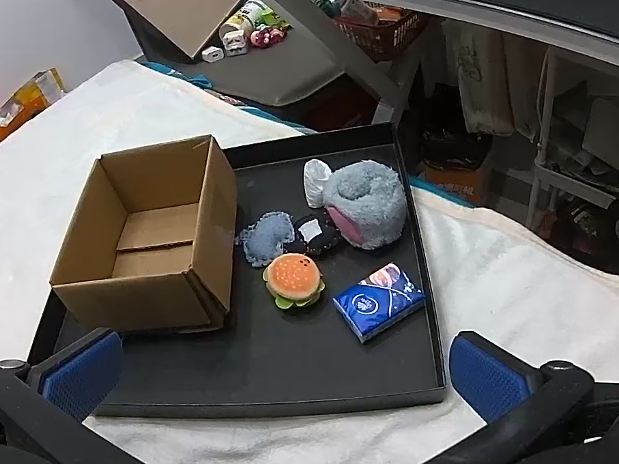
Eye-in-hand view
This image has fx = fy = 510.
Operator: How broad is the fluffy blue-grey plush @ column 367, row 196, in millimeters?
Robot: 76 mm or so.
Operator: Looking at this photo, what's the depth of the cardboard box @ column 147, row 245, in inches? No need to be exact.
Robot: Estimated at 23 in.
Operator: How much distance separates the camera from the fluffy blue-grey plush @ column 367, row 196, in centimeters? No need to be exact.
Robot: About 49 cm.
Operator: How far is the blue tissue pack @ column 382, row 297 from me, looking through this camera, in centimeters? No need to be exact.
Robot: 45 cm or so.
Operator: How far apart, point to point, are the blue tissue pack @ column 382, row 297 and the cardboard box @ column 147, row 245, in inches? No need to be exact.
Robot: I get 11 in.
